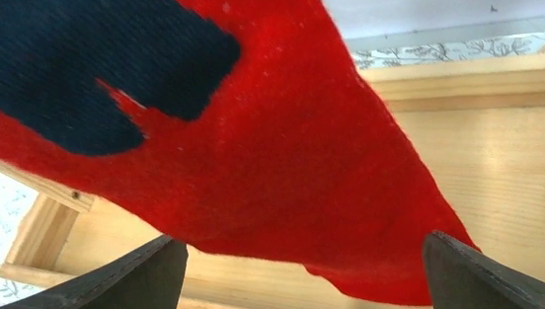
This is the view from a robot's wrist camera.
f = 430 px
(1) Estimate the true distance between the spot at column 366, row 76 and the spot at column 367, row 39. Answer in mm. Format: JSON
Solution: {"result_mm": 111}
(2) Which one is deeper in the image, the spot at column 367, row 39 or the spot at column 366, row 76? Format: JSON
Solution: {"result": "spot at column 367, row 39"}
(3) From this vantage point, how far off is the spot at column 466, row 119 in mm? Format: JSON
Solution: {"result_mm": 361}
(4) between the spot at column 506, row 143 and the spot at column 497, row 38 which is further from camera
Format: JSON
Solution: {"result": "spot at column 497, row 38"}
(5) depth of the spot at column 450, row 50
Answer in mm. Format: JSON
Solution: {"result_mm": 416}
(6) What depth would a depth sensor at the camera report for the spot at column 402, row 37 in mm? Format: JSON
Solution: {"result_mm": 454}
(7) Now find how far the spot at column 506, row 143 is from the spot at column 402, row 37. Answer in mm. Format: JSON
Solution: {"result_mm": 174}
